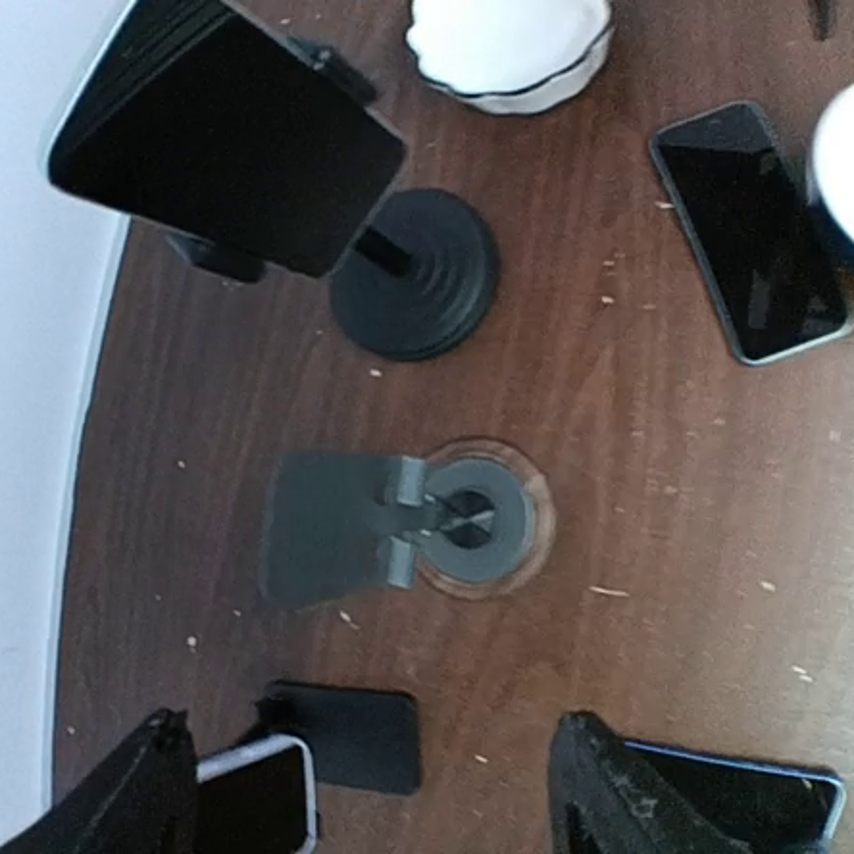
### As pictured, are the gripper fingers to the left or the right of the phone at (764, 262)?
Left

### Will the fingertips stop short of the phone if the gripper is pushed forward 10 cm? Answer yes or no.
Yes

